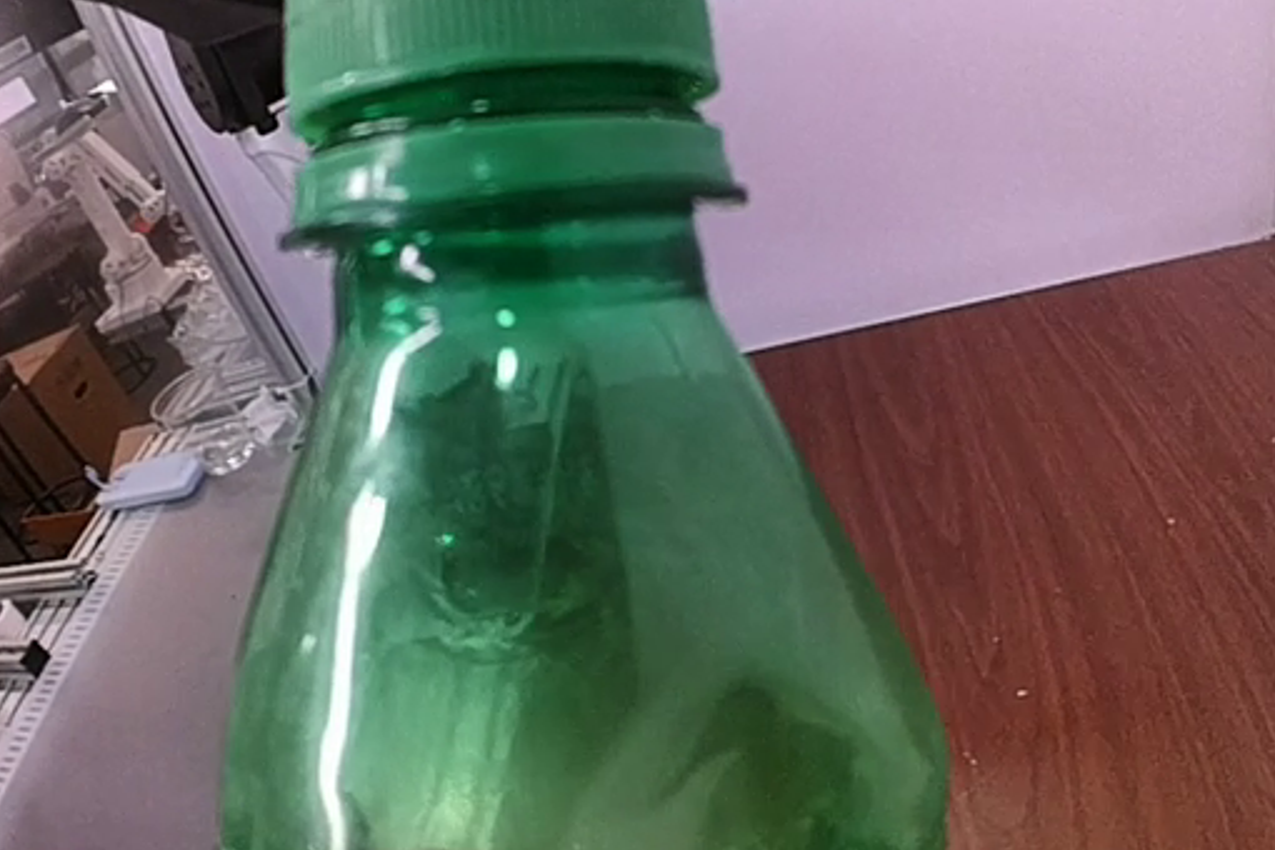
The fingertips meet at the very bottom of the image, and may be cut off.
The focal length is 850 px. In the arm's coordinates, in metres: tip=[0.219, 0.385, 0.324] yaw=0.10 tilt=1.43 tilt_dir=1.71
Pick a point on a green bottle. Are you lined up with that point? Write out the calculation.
Green bottle: pixel (583, 718)
Going straight down, the gripper lands at: (590, 841)
Error right in the picture ~ 0.014 m
Error up in the picture ~ -0.018 m (measured parallel to the ground, though from here the point appears above the landing spot)
Picture right, in the arm's axes = (cos(yaw), sin(yaw)) = (cos(0.10), sin(0.10)) = (0.995, 0.100)
Picture up, in the arm's axes = (-sin(yaw), cos(yaw)) = (-0.100, 0.995)
Move = error right * picture right + error up * picture up = 0.014 * (0.995, 0.100) + (-0.018) * (-0.100, 0.995) = (0.016, -0.017) m
Goal = tip + move = (0.219, 0.385) + (0.016, -0.017) = (0.235, 0.368) m
Length of the move = sqrt(0.016**2 + (-0.017)**2) = 0.023 m
Lined up (within 0.02 m)? 0.023 >= 0.02, so no
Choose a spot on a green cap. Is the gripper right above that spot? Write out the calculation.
Green cap: pixel (506, 18)
Going straight down, the gripper lands at: (590, 841)
Error right in the picture ~ 0.020 m (measured parallel to the ground, though from here the point appears left of the landing spot)
Error up in the picture ~ 0.012 m
Picture right, in the arm's axes = (cos(yaw), sin(yaw)) = (cos(0.10), sin(0.10)) = (0.995, 0.100)
Picture up, in the arm's axes = (-sin(yaw), cos(yaw)) = (-0.100, 0.995)
Move = error right * picture right + error up * picture up = 0.020 * (0.995, 0.100) + 0.012 * (-0.100, 0.995) = (0.019, 0.014) m
Goal = tip + move = (0.219, 0.385) + (0.019, 0.014) = (0.238, 0.399) m
Length of the move = sqrt(0.019**2 + 0.014**2) = 0.024 m
Lined up (within 0.02 m)? 0.024 >= 0.02, so no
